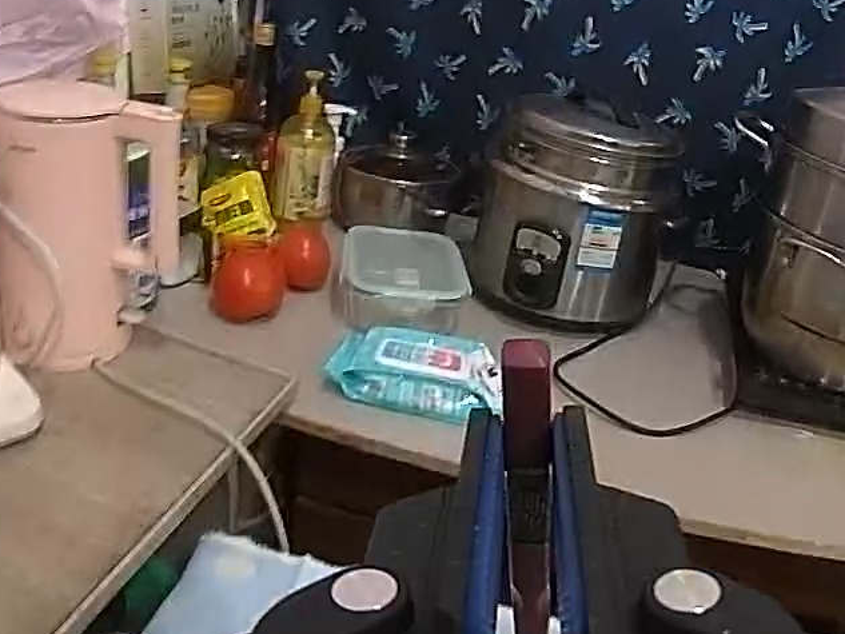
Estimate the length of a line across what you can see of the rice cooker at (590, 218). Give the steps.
True size ≈ 22.3 cm
Edges: (483, 196), (659, 233)
Size in the image = √((659 - 483)² + (233 - 196)²) = 180 px
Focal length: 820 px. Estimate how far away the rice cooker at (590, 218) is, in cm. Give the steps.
Distance = focal length · true size / size in the image = 820 · 22.3 / 180 = 101.6 cm
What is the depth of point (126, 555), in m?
0.486
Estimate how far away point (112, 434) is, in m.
0.604
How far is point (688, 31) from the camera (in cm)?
116.0
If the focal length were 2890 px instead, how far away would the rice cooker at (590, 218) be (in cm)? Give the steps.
Distance = focal length · true size / size in the image = 2890 · 22.3 / 180 = 358.0 cm
